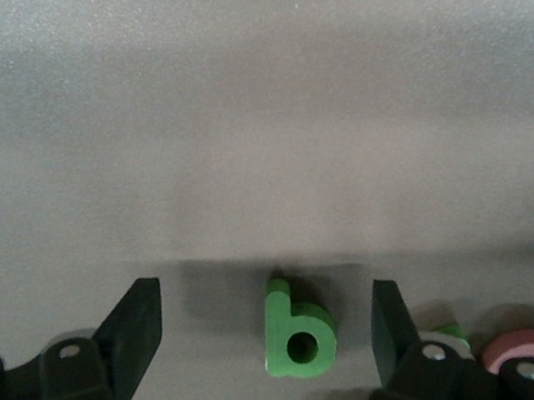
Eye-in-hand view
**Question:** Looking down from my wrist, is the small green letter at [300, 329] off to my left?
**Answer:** No

